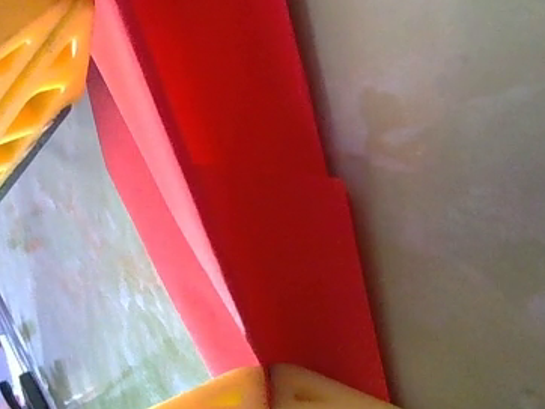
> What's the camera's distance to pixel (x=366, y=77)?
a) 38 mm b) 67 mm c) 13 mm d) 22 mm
b
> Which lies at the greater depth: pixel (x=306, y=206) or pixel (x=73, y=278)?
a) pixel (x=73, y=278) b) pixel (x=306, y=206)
a
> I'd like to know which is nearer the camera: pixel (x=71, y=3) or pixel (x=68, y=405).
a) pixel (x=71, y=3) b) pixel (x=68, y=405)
a
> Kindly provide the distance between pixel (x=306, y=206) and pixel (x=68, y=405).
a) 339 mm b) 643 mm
a
